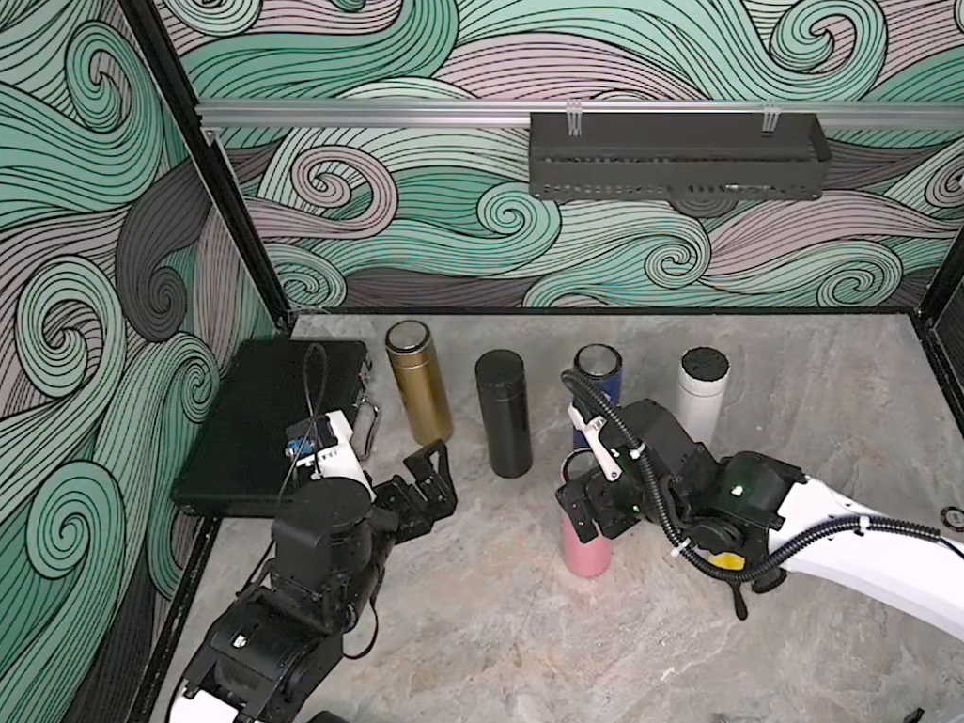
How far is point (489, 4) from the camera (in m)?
0.88
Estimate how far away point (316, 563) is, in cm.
49.5
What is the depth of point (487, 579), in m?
0.92
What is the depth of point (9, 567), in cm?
68.8
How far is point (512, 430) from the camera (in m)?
0.95
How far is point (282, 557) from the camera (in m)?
0.50
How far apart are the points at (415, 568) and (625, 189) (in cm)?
63.8
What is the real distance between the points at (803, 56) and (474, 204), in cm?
53.5
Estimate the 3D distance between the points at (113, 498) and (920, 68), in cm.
119.4
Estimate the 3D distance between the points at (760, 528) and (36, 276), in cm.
76.5
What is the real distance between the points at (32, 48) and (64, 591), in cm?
58.4
